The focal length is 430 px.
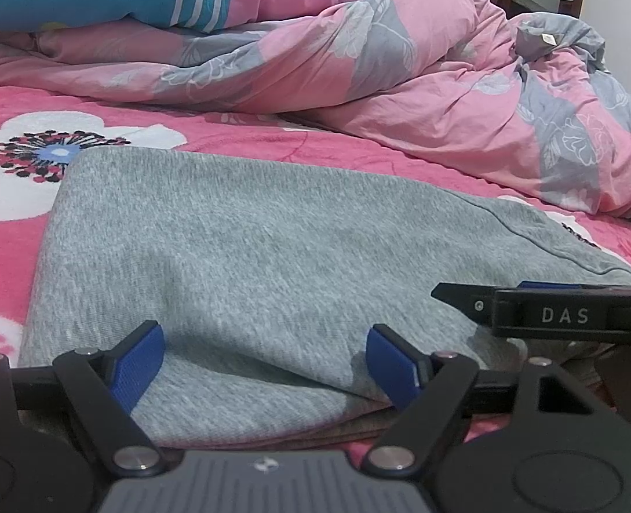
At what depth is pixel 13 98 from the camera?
39.7 cm

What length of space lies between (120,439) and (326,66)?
56.9 cm

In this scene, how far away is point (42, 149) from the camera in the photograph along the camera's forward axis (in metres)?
0.310

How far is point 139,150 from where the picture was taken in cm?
26.0

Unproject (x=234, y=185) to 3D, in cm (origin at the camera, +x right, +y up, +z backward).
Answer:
(-5.1, 4.5, -27.0)

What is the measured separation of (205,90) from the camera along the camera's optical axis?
48.2cm

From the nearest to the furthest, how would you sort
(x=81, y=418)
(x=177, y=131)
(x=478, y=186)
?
(x=81, y=418)
(x=177, y=131)
(x=478, y=186)

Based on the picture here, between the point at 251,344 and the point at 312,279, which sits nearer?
the point at 251,344

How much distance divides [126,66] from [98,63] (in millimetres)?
43

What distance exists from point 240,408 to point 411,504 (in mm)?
85

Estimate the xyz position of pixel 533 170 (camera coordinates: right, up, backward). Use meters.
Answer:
(0.353, 0.131, -0.621)

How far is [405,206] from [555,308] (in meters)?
0.178

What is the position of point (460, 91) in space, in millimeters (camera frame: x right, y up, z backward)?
(252, 273, -670)

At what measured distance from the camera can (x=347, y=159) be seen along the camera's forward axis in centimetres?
51.2

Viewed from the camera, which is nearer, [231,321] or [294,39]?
[231,321]

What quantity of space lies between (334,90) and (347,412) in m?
0.534

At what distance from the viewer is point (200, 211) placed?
231 mm

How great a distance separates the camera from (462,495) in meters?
0.053

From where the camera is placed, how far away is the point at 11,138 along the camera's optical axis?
0.313 metres

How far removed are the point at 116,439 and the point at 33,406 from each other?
37mm

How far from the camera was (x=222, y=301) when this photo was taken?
0.539ft

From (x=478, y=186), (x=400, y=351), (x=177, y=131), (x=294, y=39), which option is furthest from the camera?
(x=478, y=186)

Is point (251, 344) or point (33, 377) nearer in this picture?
point (33, 377)
